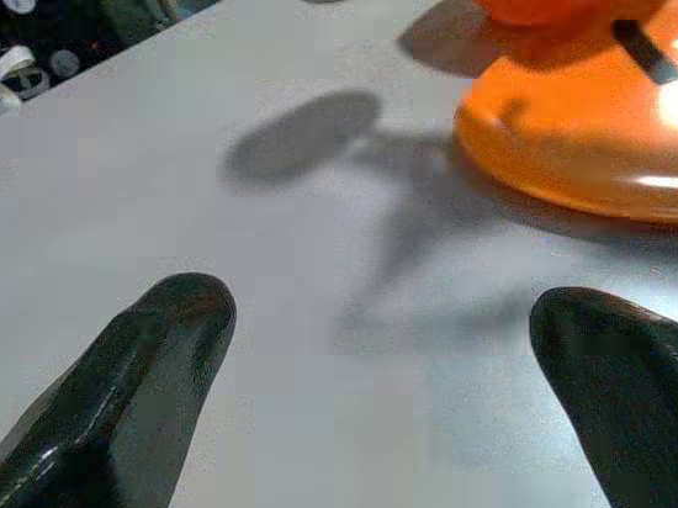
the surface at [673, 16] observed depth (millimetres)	319
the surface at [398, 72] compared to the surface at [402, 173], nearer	surface at [402, 173]
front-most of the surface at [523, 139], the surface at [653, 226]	surface at [653, 226]
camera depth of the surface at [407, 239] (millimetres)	261
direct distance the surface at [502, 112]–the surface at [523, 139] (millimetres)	29
